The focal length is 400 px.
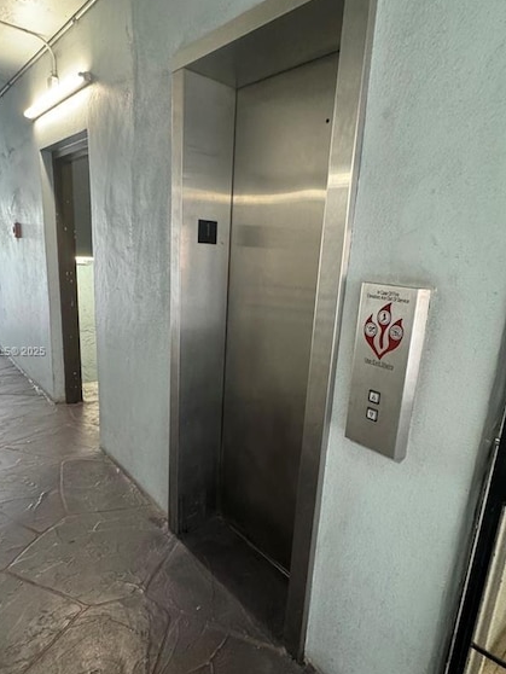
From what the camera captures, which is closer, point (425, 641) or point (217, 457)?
point (425, 641)

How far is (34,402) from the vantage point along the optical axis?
12.9 feet

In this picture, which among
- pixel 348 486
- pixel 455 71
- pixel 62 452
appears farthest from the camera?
pixel 62 452

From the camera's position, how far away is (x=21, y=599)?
5.80 feet

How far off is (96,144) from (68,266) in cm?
139

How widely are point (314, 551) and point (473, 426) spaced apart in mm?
750

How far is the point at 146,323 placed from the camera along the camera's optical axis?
2.27 metres

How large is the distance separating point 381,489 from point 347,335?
1.56ft

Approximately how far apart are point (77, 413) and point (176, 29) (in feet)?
10.0

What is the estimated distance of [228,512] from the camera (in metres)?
2.29

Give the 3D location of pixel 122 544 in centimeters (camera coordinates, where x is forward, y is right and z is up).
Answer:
(211, -68, -109)

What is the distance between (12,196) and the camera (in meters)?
4.33

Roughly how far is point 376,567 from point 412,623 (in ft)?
0.57

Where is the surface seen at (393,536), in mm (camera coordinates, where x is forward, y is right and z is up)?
(1149, 417, -595)

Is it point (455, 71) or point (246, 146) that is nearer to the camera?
point (455, 71)

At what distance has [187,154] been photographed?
1.85 m

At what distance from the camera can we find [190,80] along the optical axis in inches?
70.7

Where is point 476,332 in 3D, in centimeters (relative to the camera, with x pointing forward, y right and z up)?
(94, 54, 1)

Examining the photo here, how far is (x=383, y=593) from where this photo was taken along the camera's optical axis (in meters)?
1.19

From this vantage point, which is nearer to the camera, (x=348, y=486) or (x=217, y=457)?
(x=348, y=486)

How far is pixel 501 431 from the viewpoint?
0.92 m

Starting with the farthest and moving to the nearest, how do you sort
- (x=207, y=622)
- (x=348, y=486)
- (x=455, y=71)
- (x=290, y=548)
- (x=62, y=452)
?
(x=62, y=452), (x=290, y=548), (x=207, y=622), (x=348, y=486), (x=455, y=71)

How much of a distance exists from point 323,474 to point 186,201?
4.35ft
